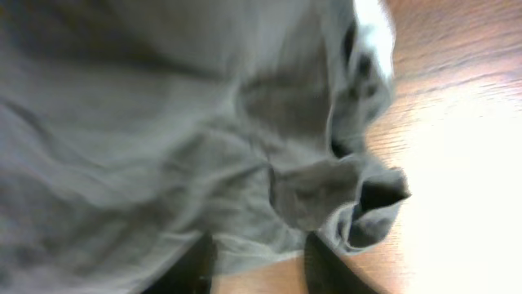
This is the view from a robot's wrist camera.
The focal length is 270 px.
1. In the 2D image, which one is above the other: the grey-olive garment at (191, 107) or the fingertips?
the grey-olive garment at (191, 107)
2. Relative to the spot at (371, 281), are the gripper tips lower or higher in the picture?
higher
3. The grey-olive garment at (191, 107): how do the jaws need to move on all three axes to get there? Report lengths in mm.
left: 42 mm, up: 25 mm and forward: 86 mm
